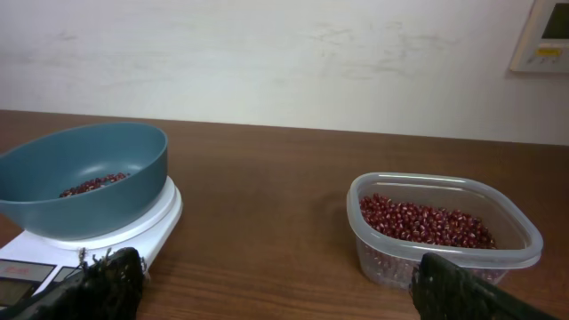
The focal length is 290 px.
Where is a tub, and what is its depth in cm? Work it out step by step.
Pixel: (390, 258)
Edge pixels: (353, 232), (539, 232)
Apparent size = 539 - 353 = 186 px
True size ≈ 15.8 cm
Distance from the camera = focal length · true size / apparent size = 290 · 15.8 / 186 = 24.6 cm
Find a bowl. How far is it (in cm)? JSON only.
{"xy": [80, 209], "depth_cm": 24.5}
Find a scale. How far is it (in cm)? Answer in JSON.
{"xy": [133, 236], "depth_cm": 29.9}
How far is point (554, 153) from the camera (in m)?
0.544
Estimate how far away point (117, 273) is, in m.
0.081
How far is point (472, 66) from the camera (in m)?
0.523
